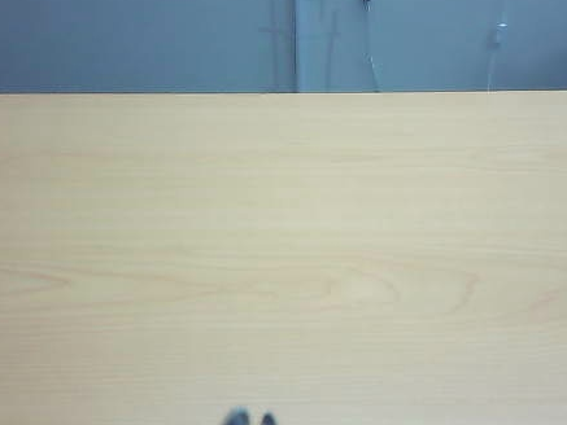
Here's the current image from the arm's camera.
Q1. Tell me how far into the scene the spot at (60, 75) sits, measured from the camera.
A1. 180 centimetres

Q2. I need the actual distance from the spot at (491, 411) to the spot at (469, 75), not the on-screen one.
A2. 162 centimetres

Q3. Can you estimate how far the spot at (60, 75) is from the spot at (296, 38)?
A3. 72 centimetres

Q4. Does the camera see the spot at (40, 47) at a greater distance than the spot at (363, 366)? (yes/no)
A4. Yes

Q5. What depth would a depth sensor at the camera report for the spot at (469, 75)?
A5. 175 centimetres

